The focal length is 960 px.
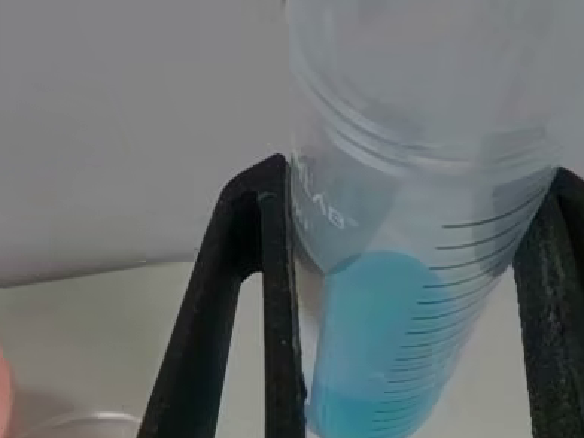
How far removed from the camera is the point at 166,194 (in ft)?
1.693

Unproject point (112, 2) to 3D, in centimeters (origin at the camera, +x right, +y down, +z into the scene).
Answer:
(-7.9, -9.6, 43.0)

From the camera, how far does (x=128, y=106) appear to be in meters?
0.472

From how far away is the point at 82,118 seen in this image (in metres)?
0.474

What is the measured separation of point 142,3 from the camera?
16.97 inches

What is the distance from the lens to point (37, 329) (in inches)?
20.91

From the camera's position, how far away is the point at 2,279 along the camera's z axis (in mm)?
553

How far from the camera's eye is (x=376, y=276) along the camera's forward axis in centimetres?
11.7

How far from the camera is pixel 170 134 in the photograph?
0.487 metres

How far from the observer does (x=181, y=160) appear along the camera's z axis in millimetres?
501
